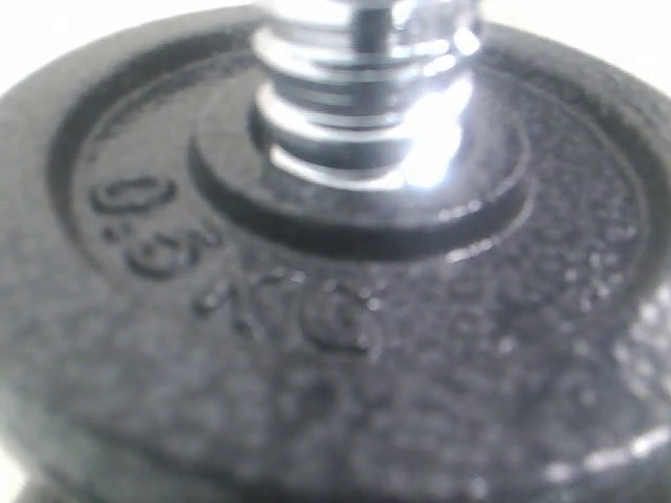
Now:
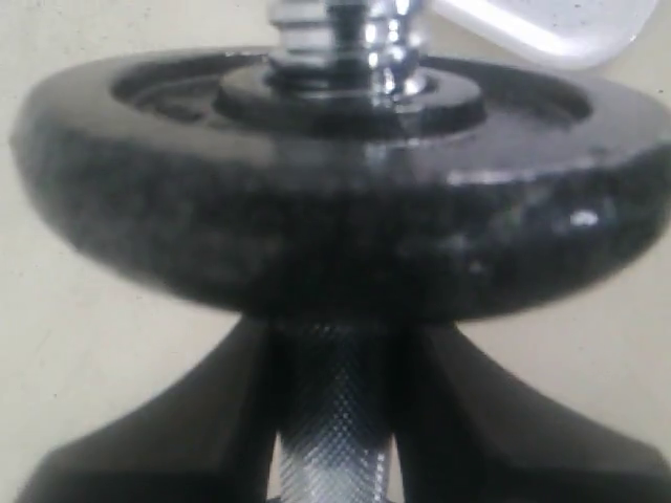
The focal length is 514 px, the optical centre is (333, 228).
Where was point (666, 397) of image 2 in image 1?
out of view
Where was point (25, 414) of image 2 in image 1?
out of view
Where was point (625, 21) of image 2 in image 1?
out of view
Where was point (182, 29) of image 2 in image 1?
out of view
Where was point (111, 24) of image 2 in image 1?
out of view
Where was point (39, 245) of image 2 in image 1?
out of view
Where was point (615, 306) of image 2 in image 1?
out of view
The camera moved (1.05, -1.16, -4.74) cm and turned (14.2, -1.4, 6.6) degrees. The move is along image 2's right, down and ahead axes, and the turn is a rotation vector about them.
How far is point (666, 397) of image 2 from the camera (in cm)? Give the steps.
Same point in image 1: out of view, so can't triangulate
Estimated depth: about 22.4 cm
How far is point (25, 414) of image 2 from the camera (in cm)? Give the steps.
Same point in image 1: out of view, so can't triangulate
Estimated depth: about 27.5 cm
